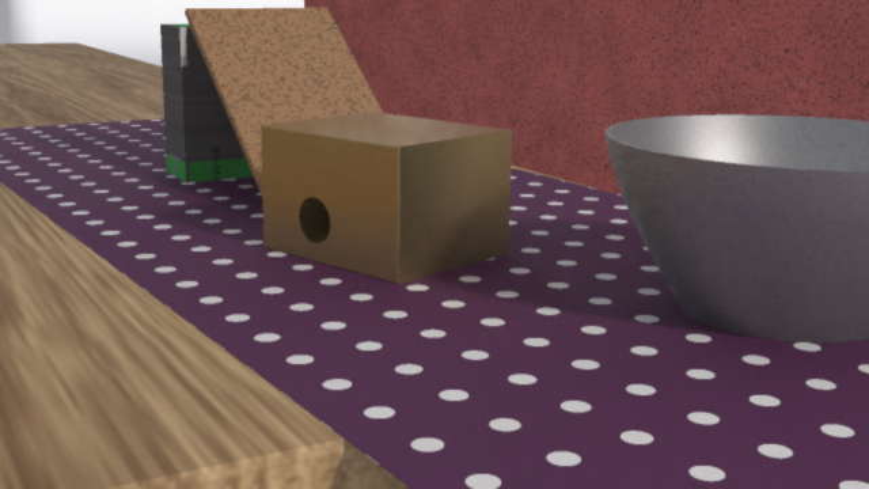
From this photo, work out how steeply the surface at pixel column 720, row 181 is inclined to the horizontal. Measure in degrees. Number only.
77
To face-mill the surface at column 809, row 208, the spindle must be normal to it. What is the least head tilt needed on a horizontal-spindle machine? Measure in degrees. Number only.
21
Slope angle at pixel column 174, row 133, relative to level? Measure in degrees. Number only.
90
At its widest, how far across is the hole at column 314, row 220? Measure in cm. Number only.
1.7
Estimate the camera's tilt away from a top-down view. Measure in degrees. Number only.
76
